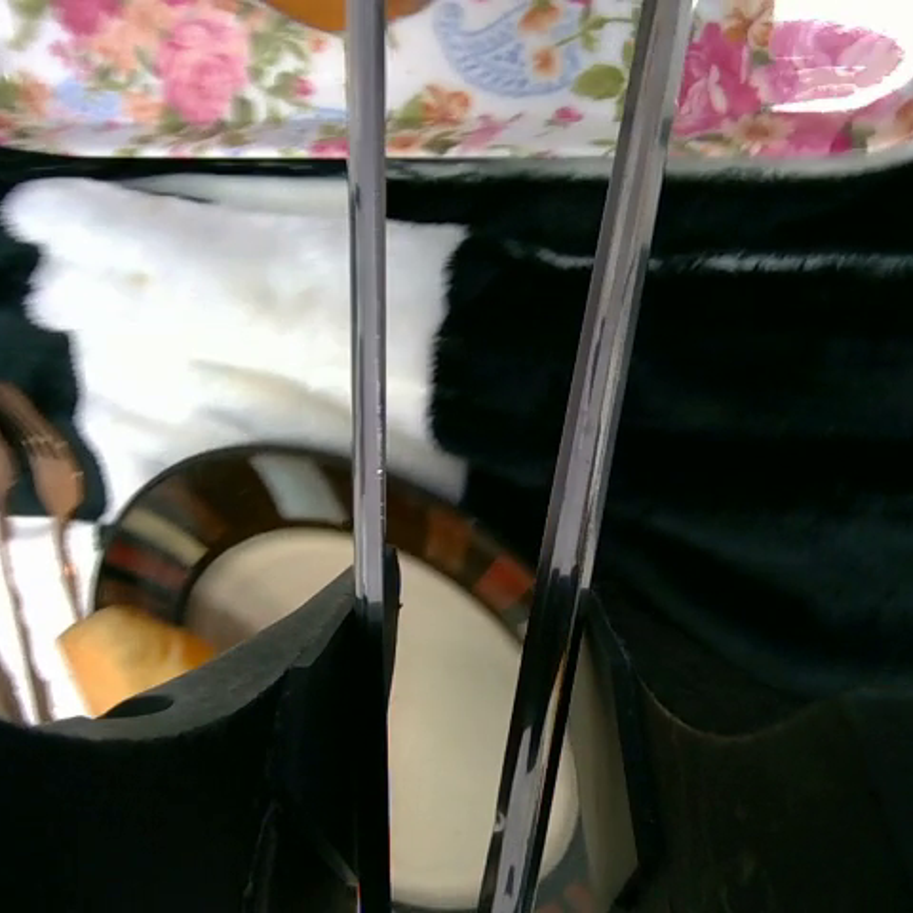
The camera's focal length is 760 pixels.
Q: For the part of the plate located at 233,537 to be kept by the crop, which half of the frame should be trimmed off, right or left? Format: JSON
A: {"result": "right"}
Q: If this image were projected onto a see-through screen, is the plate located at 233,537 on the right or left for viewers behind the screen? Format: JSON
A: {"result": "right"}
